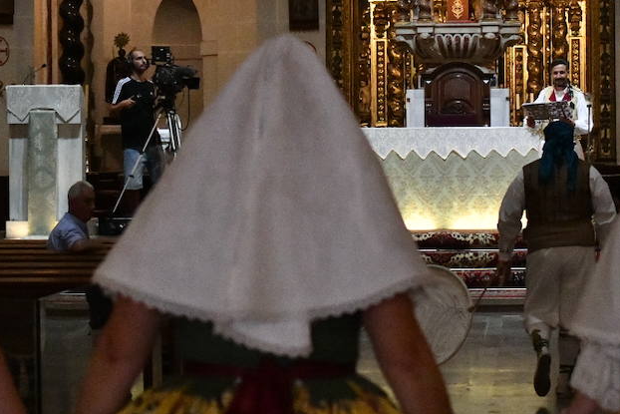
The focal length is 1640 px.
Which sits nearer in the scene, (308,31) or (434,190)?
(434,190)

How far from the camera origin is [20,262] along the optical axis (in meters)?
8.94

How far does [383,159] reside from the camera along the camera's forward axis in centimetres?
1410

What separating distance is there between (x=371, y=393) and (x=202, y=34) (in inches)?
666

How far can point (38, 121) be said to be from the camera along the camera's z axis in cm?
1471

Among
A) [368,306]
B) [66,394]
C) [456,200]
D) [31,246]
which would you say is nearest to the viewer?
[368,306]

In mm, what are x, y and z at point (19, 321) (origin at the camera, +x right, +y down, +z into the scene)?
(-1342, 529, 7662)

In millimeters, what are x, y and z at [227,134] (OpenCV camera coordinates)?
(-150, -133, 2996)

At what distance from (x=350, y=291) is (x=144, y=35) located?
17674 millimetres

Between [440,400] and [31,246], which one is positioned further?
[31,246]

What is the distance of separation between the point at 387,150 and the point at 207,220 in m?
11.2

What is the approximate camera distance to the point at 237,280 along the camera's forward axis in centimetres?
291

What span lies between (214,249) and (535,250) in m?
5.92

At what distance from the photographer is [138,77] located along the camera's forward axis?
1474 centimetres

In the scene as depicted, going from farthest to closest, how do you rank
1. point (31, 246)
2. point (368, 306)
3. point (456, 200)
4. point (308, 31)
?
1. point (308, 31)
2. point (456, 200)
3. point (31, 246)
4. point (368, 306)

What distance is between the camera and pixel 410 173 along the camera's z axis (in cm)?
1411

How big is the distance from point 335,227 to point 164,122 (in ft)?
38.8

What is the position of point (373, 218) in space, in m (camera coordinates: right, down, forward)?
(0.12, 0.02, 2.98)

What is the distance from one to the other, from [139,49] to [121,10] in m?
0.60

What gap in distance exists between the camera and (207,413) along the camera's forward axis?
296 cm

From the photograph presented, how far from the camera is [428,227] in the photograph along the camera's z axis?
46.6ft

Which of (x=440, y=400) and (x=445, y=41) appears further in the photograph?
(x=445, y=41)

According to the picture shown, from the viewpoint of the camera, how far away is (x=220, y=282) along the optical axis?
294cm
